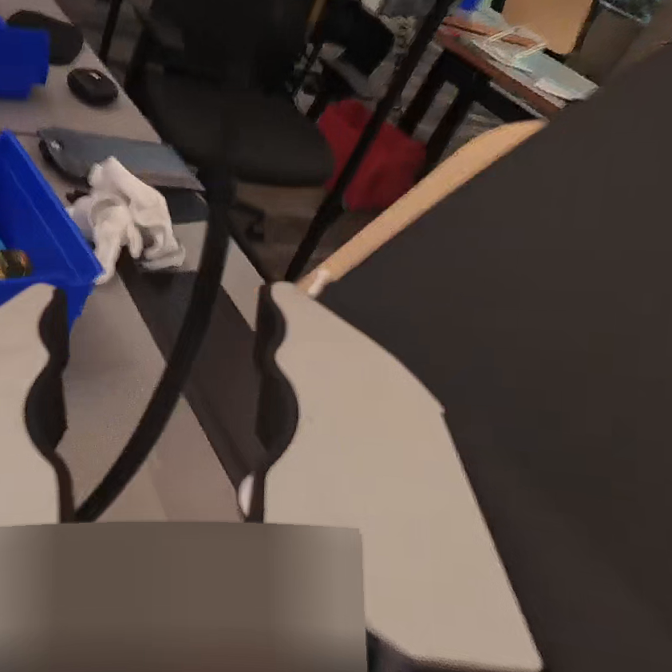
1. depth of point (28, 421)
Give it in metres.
About 0.082 metres
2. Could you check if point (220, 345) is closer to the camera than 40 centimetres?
No
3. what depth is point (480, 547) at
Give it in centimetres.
About 7.9 centimetres
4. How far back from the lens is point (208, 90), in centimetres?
About 177.6 centimetres
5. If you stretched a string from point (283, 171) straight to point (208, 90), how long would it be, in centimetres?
About 40.0 centimetres
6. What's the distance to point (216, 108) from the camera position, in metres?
About 1.697 metres
